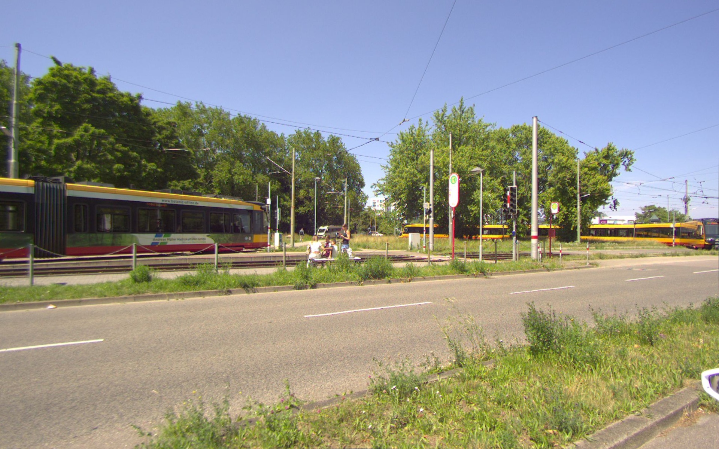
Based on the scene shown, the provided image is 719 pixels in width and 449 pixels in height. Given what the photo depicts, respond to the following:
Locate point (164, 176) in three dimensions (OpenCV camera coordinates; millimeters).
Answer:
(-21772, -5321, 40566)

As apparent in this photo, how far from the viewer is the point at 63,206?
51.7 feet

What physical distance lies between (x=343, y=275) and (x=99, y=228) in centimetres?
1283

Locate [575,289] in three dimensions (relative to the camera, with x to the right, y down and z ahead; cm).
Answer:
(580, 163, 1003)

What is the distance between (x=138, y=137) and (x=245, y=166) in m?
28.2

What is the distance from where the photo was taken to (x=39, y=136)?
34.1m

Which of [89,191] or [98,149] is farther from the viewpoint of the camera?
[98,149]

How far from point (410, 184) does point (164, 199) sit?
134 feet

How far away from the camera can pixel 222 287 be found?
935cm

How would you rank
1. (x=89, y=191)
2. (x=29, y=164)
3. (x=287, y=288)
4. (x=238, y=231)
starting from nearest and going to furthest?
(x=287, y=288) < (x=89, y=191) < (x=238, y=231) < (x=29, y=164)

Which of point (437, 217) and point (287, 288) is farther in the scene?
point (437, 217)

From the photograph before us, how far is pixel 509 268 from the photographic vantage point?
15234 mm

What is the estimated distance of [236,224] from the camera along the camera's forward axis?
23902 millimetres

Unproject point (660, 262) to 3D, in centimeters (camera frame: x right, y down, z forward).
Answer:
(1602, 183, 1983)

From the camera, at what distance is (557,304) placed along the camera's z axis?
7.77 metres

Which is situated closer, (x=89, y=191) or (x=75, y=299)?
(x=75, y=299)

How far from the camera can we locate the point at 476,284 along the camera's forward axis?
36.1 feet

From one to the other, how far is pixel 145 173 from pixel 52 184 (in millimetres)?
22134

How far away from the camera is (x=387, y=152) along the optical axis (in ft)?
203

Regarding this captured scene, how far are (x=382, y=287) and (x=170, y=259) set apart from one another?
1140 cm

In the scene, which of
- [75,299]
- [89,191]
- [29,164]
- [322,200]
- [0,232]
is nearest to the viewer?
[75,299]

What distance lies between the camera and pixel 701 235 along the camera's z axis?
4081 cm

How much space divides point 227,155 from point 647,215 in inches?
3067
